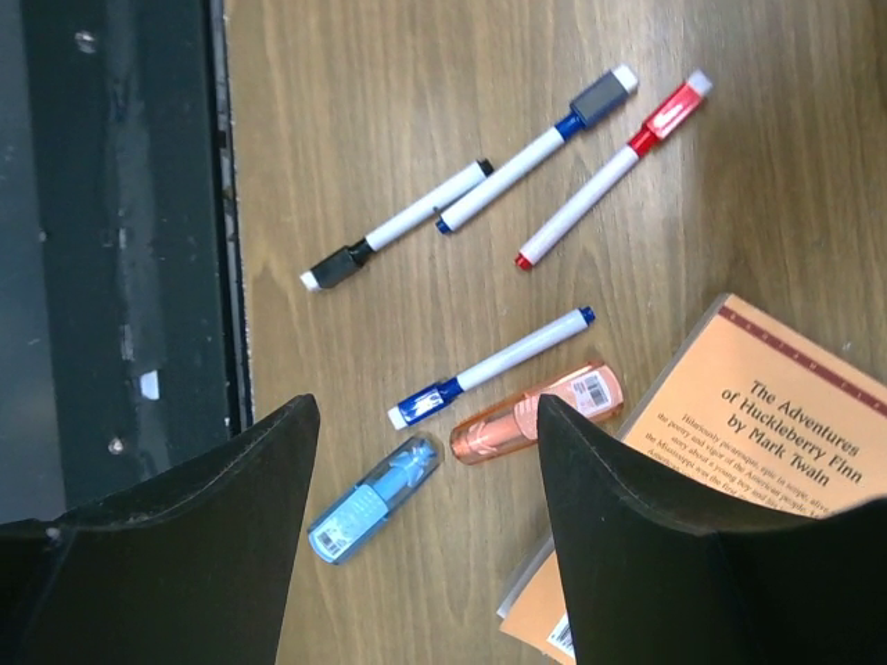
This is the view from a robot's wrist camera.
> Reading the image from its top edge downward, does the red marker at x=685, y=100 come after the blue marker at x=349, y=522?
No.
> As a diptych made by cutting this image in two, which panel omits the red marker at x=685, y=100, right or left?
Left.
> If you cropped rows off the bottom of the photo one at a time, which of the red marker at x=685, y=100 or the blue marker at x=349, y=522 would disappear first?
The blue marker.
